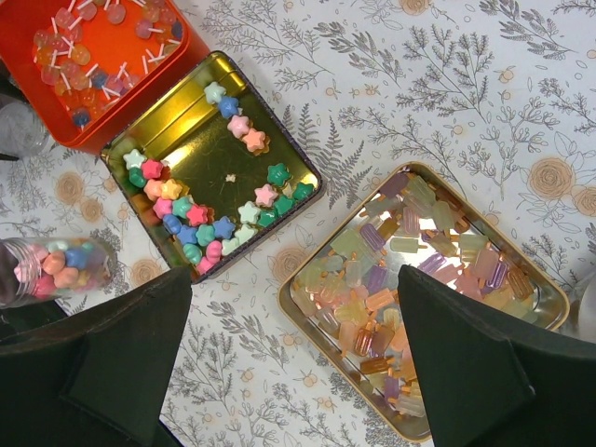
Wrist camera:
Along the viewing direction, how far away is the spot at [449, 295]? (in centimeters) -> around 10.8 cm
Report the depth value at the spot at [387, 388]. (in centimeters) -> around 35.7 cm
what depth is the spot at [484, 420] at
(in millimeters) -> around 80 mm
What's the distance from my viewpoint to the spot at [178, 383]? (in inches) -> around 16.1 in
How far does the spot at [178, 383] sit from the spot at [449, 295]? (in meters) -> around 0.385 m
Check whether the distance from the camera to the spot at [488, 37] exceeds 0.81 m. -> no
